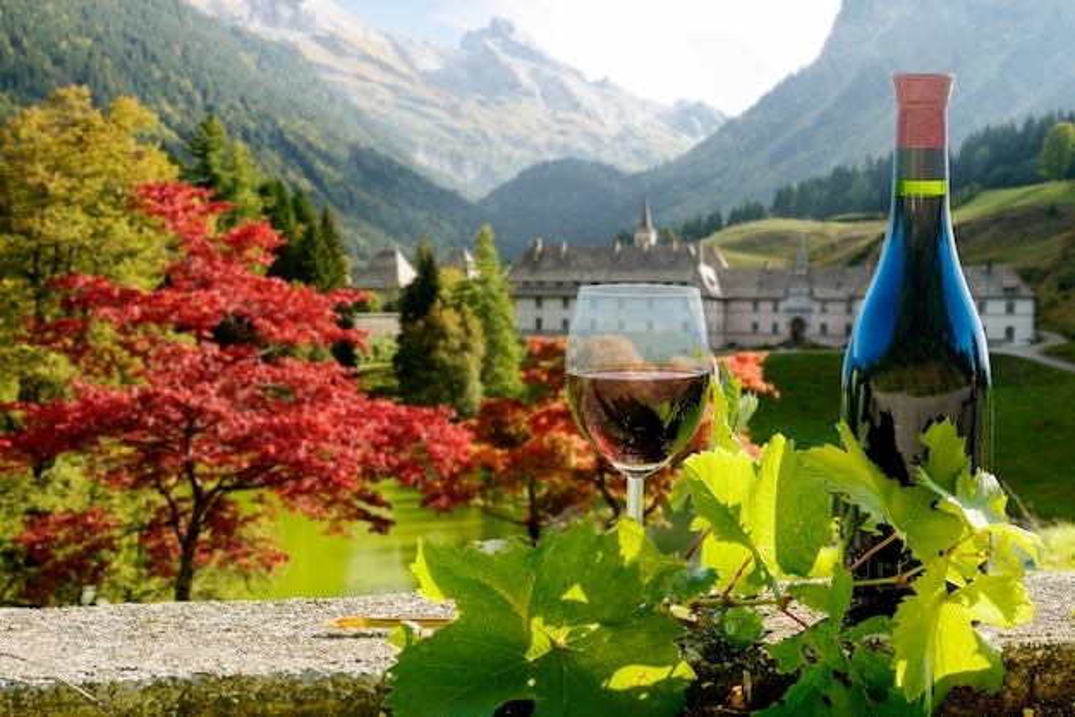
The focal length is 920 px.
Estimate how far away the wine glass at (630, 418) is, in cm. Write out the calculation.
Opposite edges: (638, 284), (638, 522)
Actual size ≈ 31.9 cm
Size in the image = 522 − 284 = 238 px
Distance = focal length × actual size ÷ size in the image = 920 × 31.9 ÷ 238 = 123.3 cm
